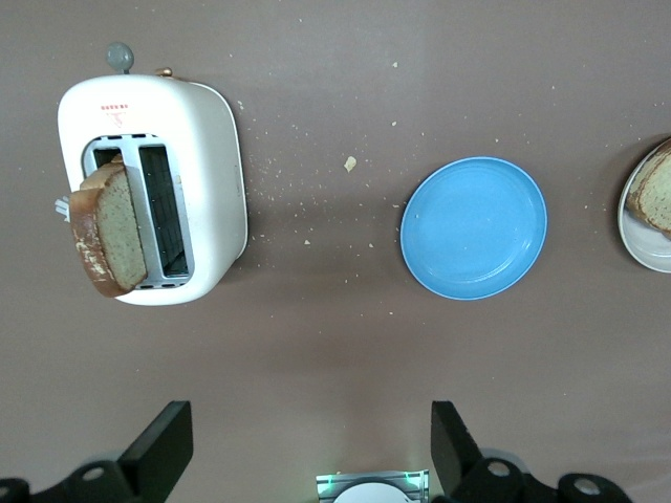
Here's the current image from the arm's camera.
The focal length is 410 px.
Question: lateral/vertical alignment correction for the toaster located at (x=169, y=125)
Use centimeters. Leave out the unit. Positive means right and down.
Answer: (-14.3, -16.2)

Question: Measure how far the slice located at (x=103, y=222) sits above or below the gripper's centerline in the wrist view. Use centimeters. Leave out the unit. Positive means down.
Answer: -7.5

Question: You're trying to reach the slice located at (x=103, y=222). Move left or right?
Answer: left

